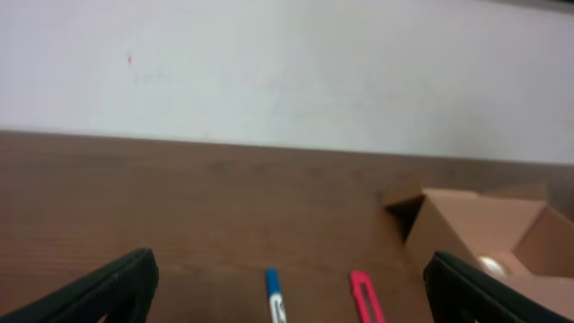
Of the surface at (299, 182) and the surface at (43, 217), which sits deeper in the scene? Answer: the surface at (299, 182)
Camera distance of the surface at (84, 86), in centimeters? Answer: 57.2 cm
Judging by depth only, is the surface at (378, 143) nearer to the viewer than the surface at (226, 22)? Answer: no
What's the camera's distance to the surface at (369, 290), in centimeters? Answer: 36.4 cm
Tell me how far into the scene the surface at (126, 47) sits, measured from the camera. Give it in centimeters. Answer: 54.7 cm
